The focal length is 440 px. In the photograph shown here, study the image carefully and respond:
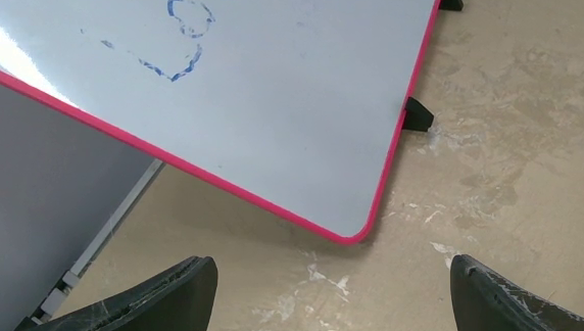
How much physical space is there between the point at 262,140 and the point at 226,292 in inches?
5.57

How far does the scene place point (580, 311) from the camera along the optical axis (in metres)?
0.287

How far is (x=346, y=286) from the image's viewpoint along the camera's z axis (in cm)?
34.4

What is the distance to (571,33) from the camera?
396 millimetres

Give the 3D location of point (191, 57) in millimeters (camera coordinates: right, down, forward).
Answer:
(-63, -69, 298)

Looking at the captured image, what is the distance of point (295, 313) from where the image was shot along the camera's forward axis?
346 mm

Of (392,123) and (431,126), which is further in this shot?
(431,126)

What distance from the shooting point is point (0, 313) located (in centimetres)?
42.5

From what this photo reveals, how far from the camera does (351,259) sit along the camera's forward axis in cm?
35.3

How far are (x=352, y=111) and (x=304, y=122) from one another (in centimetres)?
4.5

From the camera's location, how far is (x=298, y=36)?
0.338 m

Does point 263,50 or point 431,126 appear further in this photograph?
point 431,126

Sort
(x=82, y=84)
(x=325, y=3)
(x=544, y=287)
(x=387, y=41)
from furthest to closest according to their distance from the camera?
1. (x=387, y=41)
2. (x=325, y=3)
3. (x=544, y=287)
4. (x=82, y=84)

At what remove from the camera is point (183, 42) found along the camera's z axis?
29.7 cm

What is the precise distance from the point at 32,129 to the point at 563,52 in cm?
46.8

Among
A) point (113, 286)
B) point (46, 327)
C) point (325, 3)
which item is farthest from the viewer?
point (113, 286)

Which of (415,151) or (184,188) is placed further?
(184,188)

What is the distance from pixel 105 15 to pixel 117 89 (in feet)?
0.145

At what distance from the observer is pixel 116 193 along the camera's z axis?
0.471 metres

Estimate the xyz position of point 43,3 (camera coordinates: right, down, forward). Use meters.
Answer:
(-0.134, -0.088, 0.265)

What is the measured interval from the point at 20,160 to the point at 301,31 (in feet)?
0.820

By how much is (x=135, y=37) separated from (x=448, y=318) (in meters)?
0.286

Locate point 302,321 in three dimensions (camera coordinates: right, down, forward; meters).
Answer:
(0.009, 0.123, 0.342)
